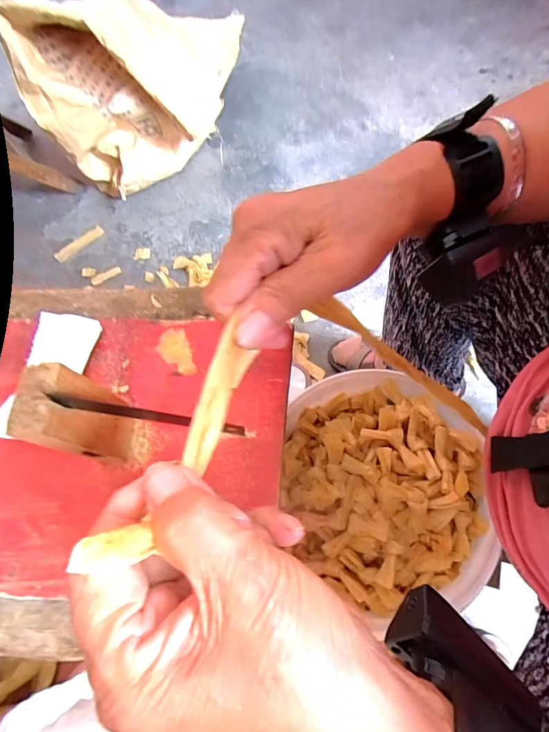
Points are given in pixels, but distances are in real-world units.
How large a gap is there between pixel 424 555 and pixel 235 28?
130.4cm

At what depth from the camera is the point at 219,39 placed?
1024 mm

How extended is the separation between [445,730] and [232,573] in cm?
9.1

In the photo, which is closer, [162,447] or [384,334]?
[162,447]

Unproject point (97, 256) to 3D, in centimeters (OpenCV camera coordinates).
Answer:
(-40.2, -25.4, 94.9)

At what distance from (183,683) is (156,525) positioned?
44 millimetres

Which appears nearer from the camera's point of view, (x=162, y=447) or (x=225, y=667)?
(x=225, y=667)

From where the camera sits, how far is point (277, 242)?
0.170 m

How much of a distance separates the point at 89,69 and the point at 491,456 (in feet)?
3.516

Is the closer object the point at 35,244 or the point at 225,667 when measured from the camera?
the point at 225,667

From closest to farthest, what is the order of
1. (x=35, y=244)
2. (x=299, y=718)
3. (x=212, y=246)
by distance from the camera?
(x=299, y=718) → (x=212, y=246) → (x=35, y=244)

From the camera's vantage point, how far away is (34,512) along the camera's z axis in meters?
0.240

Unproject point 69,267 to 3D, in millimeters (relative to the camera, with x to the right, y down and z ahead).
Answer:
(-464, -227, 953)

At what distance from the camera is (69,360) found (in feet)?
0.893

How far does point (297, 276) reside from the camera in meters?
0.174

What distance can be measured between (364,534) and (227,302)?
31.8cm

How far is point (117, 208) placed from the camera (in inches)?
39.69

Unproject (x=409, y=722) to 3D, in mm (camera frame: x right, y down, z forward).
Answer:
(43, 111, 117)

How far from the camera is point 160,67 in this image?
0.972 meters

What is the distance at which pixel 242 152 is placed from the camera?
40.49 inches

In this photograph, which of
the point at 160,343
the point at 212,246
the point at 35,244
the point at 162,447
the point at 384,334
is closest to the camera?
the point at 162,447

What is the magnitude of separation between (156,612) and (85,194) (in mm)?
1140

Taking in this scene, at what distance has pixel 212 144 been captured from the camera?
1.045 m
